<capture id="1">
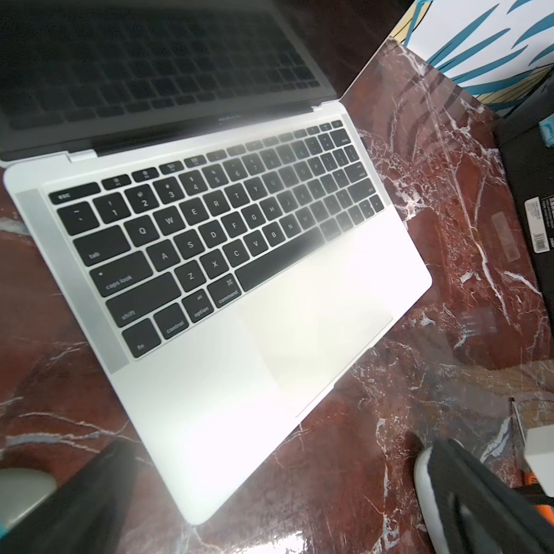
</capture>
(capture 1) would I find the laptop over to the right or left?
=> left
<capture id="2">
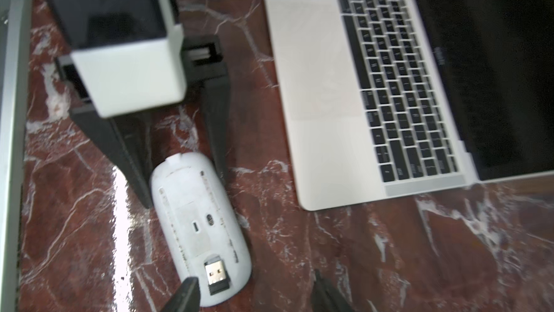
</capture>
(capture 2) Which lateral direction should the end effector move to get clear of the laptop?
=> left
